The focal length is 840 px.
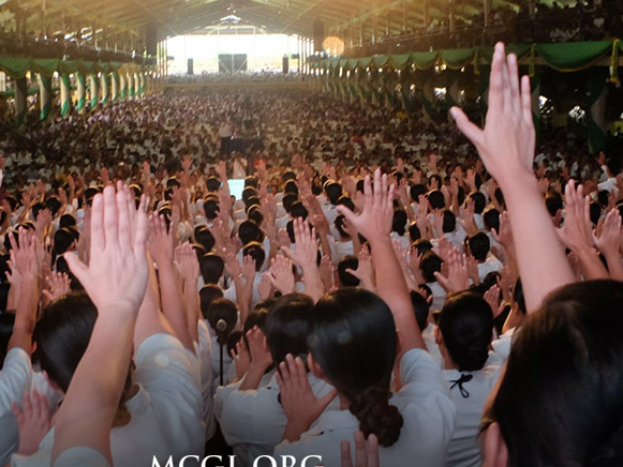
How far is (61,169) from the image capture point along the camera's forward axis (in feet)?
46.2

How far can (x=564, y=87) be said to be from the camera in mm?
19784

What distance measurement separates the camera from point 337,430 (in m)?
2.07

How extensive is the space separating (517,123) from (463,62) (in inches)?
648

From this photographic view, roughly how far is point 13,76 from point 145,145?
11.2 feet

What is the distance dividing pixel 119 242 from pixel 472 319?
1.48m

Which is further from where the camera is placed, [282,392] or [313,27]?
[313,27]

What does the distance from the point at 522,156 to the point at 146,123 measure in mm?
24083

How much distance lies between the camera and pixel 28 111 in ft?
88.6

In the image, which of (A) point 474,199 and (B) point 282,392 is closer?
(B) point 282,392

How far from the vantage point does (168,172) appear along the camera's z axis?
13.3 meters

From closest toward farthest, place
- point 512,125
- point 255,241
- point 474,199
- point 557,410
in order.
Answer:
point 557,410, point 512,125, point 255,241, point 474,199

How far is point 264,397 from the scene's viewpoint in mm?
2665

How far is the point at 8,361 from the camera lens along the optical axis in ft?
9.19

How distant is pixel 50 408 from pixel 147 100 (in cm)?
4084

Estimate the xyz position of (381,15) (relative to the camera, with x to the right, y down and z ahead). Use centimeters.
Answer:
(312, -980, 3787)

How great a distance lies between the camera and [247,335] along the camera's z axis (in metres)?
3.01

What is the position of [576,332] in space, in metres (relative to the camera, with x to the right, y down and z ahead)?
(0.37, 0.14, 1.21)

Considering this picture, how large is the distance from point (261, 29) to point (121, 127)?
48.4 m

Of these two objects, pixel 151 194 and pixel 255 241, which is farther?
pixel 151 194

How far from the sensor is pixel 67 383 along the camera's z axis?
82.1 inches

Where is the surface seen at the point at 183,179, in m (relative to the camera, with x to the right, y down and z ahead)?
(-1.40, -0.59, 9.14)

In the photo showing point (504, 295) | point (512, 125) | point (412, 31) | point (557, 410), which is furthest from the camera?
point (412, 31)
